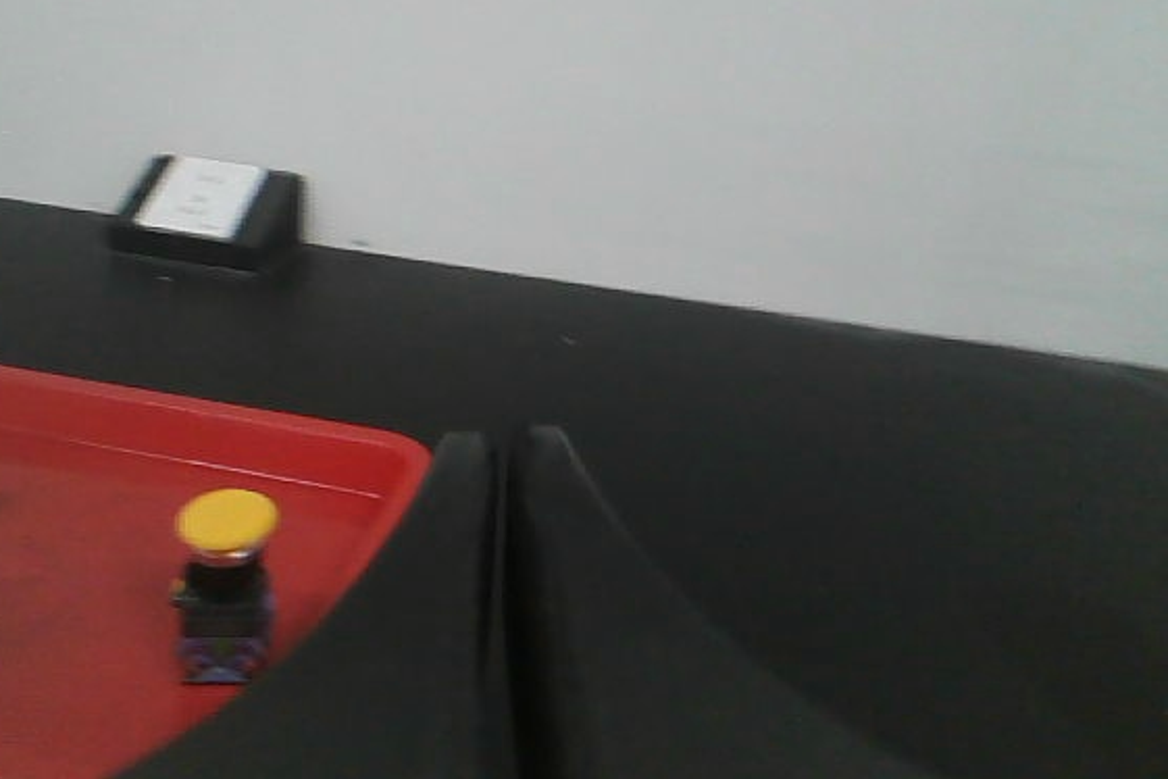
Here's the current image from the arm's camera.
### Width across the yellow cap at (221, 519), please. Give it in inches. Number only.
1.6

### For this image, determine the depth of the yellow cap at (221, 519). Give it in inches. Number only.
16.7

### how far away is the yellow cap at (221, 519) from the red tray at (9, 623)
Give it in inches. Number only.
5.0

